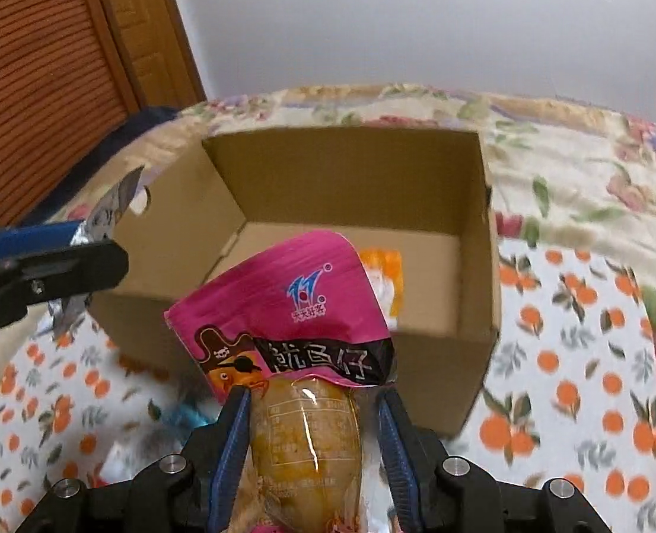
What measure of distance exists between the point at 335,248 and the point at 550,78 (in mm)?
1751

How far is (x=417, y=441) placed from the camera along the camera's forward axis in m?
0.09

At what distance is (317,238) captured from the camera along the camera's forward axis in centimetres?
9.8

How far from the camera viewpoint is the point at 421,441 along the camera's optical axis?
85 millimetres

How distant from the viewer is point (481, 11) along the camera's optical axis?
3.865 feet

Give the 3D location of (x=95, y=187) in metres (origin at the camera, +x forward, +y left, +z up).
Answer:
(0.608, 0.457, 0.169)

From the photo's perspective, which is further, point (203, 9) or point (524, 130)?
point (203, 9)

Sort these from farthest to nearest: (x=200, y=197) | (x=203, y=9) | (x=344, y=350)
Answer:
(x=203, y=9) → (x=200, y=197) → (x=344, y=350)

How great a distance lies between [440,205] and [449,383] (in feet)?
0.78

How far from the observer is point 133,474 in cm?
21.0

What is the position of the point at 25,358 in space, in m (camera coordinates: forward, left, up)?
(0.343, 0.393, -0.109)

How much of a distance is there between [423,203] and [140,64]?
1.70 meters

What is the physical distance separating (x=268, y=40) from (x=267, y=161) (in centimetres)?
157.4

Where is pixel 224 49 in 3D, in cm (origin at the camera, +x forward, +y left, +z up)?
(165.5, 53.2, 117.9)

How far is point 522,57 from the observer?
1.25m

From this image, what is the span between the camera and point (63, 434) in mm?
262

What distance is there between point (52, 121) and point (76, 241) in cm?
81.8

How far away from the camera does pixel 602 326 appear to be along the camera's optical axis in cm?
26.8

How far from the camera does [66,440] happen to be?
0.842ft

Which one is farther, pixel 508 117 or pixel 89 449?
pixel 508 117

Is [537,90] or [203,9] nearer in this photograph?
[537,90]

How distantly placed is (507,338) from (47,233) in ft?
1.10

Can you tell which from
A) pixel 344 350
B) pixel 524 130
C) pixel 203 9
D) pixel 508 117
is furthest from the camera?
pixel 203 9
